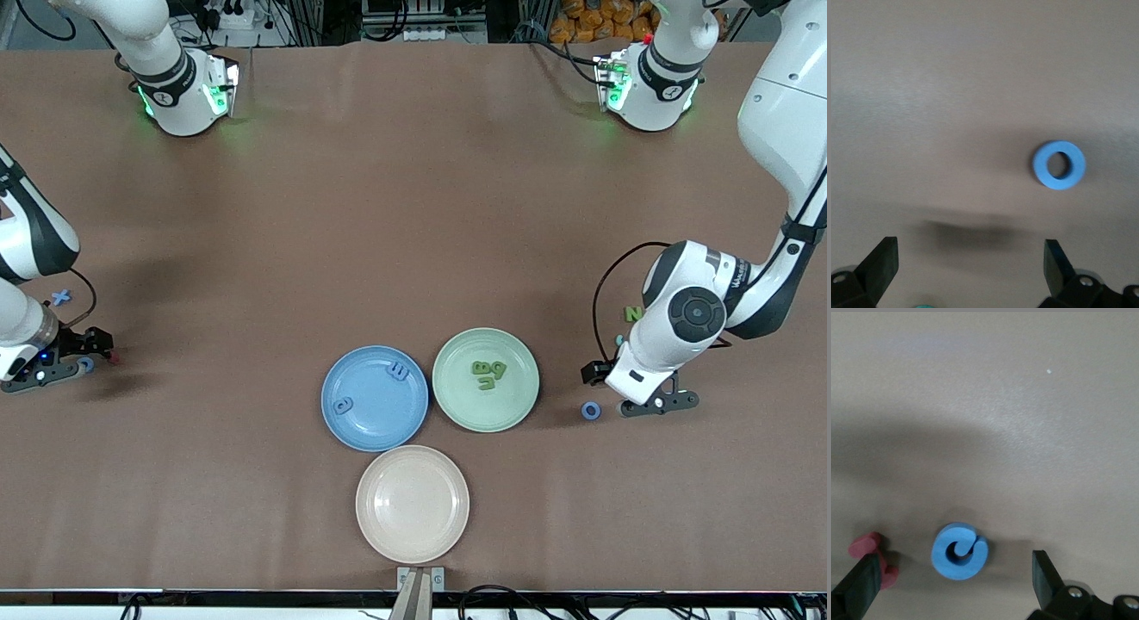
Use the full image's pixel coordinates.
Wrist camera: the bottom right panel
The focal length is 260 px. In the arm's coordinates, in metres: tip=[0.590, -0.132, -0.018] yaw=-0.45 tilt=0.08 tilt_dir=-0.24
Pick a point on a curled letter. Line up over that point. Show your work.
Curled letter: at (960, 551)
Where the gripper would land: (956, 555)
Error right in the image ≈ 0.002 m
Error up in the image ≈ 0.011 m
Image right, in the arm's axes = (cos(yaw), sin(yaw)) = (cos(-0.45), sin(-0.45)) = (0.900, -0.435)
Image up, in the arm's axes = (-sin(yaw), cos(yaw)) = (0.435, 0.900)
Move = error right * image right + error up * image up = 0.002 * (0.900, -0.435) + 0.011 * (0.435, 0.900) = (0.007, 0.009) m
Target = tip + move = (0.590, -0.132) + (0.007, 0.009) = (0.597, -0.123) m
Length of the move = sqrt(0.007^2 + 0.009^2) = 0.011 m
Lined up to begin with (within 0.02 m)? 0.011 < 0.02, so yes
